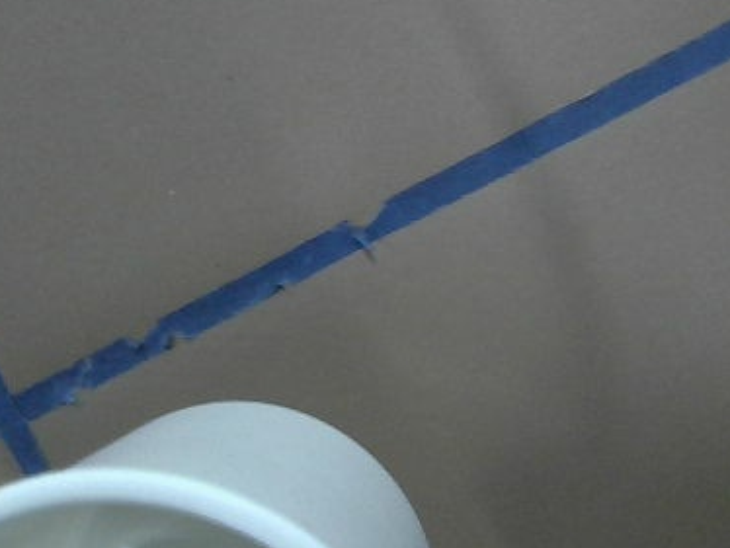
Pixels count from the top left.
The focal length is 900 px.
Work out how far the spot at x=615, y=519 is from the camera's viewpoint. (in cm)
27.4

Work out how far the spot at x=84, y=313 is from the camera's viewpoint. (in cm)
28.0

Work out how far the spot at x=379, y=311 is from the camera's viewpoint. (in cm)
27.1

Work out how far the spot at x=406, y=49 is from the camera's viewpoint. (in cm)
26.0

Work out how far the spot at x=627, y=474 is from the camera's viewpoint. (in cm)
27.2

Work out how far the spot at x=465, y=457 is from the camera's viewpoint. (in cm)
27.5

